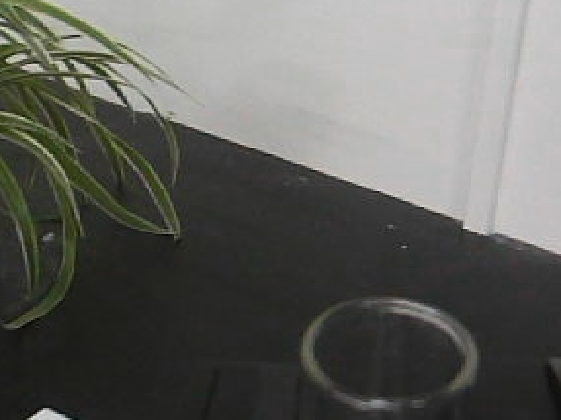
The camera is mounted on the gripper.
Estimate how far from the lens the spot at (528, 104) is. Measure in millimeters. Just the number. 857
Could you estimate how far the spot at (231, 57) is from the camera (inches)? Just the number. 41.3
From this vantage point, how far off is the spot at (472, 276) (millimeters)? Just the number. 845
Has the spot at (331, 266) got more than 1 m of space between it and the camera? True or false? False.
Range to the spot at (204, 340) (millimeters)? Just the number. 742
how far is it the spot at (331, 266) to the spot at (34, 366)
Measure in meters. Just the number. 0.267
